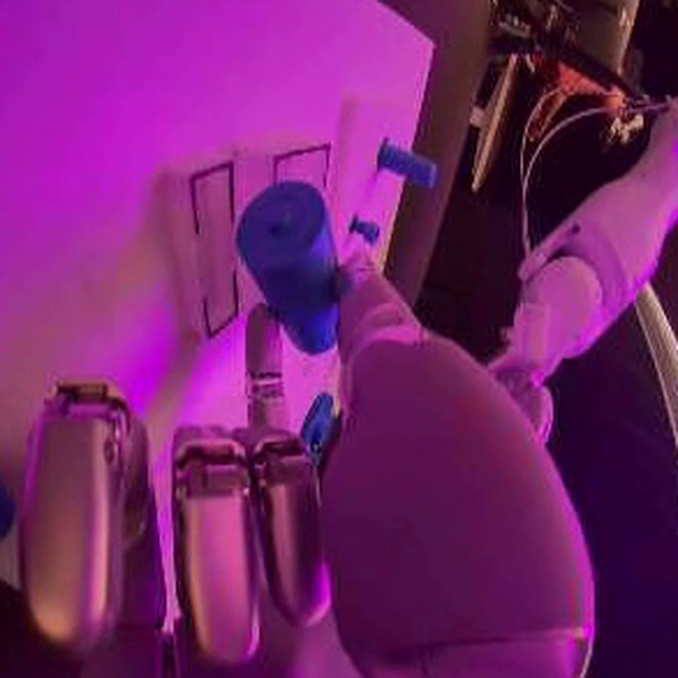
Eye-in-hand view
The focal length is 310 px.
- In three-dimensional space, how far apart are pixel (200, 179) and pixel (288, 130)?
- They're about 0.061 m apart.
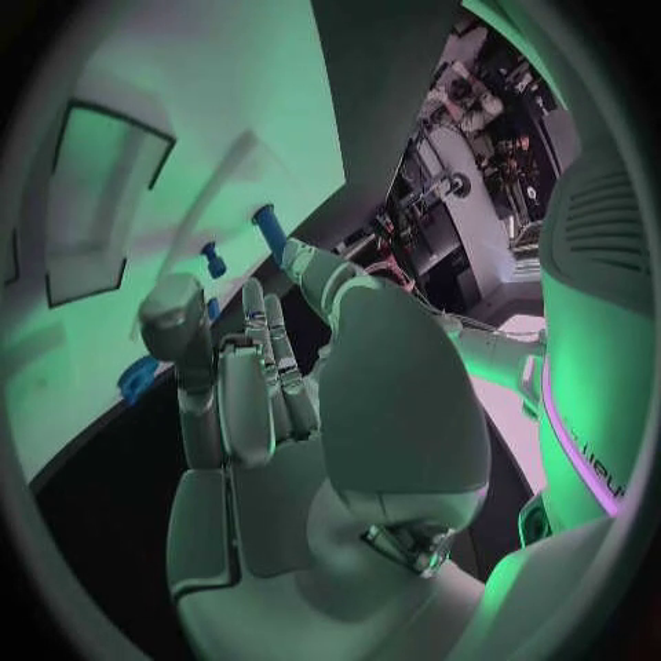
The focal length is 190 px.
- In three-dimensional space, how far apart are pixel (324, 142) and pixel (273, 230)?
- They're about 0.072 m apart.
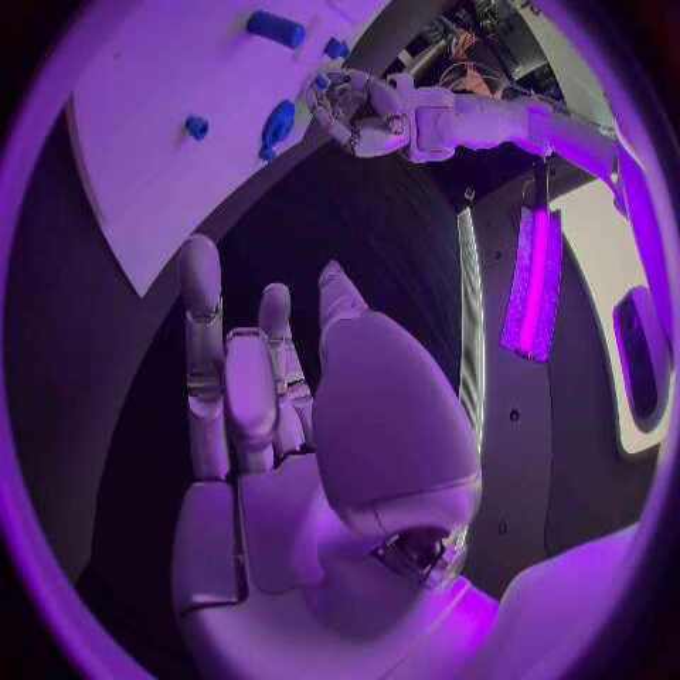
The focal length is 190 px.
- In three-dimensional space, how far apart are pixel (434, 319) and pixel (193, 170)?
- They're about 1.541 m apart.
